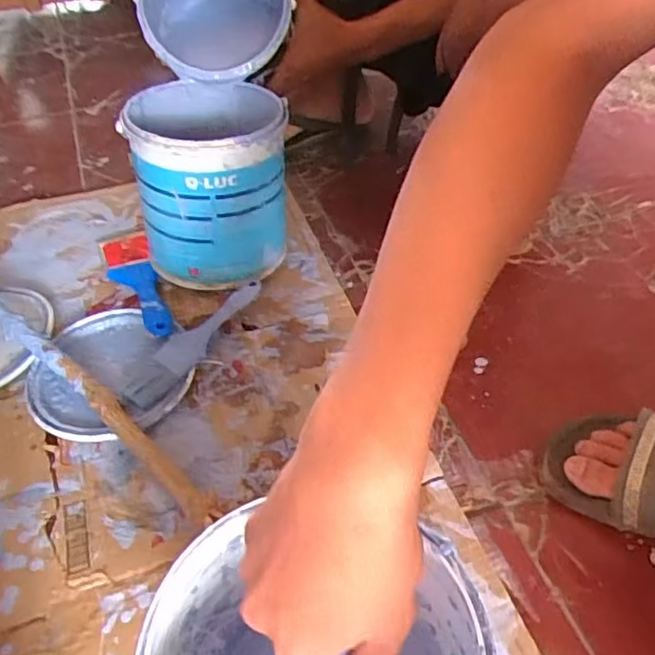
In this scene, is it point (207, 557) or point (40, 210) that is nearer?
point (207, 557)

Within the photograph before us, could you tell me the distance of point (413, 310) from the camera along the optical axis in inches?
10.26

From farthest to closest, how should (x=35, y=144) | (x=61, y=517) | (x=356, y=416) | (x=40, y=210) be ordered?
(x=35, y=144), (x=40, y=210), (x=61, y=517), (x=356, y=416)

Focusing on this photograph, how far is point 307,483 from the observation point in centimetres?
25.0

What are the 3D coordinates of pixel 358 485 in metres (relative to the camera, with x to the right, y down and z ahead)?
(0.012, 0.061, 0.240)

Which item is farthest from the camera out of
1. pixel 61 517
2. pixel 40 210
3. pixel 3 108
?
pixel 3 108

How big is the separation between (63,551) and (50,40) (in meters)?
1.303

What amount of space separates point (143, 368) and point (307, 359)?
0.178m

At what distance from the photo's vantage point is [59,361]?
657mm

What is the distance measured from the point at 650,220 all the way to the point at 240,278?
0.566m

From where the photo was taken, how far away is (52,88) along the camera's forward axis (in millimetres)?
1284

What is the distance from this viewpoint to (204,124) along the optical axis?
2.644 feet

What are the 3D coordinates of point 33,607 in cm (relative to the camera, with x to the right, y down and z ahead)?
(-24.4, 23.2, 51.5)

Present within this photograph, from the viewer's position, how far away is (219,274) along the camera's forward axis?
737mm

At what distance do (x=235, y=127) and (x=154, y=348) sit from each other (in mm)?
318

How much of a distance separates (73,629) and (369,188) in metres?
0.679

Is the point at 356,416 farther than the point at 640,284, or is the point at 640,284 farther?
the point at 640,284

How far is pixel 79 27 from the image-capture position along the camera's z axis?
4.716ft

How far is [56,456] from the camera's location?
0.620 metres

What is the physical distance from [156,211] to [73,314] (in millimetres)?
179

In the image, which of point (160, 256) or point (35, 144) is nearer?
point (160, 256)

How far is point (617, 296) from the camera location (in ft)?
2.459

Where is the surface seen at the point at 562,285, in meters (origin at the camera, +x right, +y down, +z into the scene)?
(0.289, -0.051, 0.764)
